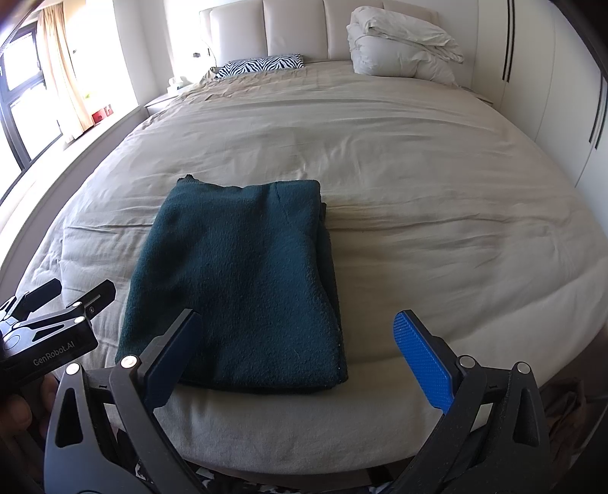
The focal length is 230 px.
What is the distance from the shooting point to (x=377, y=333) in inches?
8.37

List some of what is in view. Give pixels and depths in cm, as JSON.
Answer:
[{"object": "garment", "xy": [243, 289], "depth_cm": 20.3}]

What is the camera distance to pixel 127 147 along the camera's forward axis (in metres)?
0.59

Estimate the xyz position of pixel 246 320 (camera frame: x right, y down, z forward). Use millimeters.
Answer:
(-46, 60, 184)

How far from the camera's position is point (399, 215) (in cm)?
31.0

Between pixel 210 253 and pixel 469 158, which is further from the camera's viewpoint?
pixel 469 158

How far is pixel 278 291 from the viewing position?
20.0 centimetres

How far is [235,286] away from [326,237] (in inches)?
4.11

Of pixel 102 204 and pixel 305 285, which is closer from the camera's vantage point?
pixel 305 285

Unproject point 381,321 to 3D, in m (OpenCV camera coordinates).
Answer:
(0.077, 0.074, 0.221)

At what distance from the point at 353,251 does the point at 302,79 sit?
1047mm

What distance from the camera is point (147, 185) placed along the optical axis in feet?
1.31

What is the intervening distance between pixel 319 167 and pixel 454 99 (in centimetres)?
90.2

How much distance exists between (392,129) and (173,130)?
0.64 meters

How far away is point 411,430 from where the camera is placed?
14.3 cm

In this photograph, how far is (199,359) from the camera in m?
0.17

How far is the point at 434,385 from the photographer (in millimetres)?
67

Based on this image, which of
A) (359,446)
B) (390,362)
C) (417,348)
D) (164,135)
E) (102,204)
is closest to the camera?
(417,348)
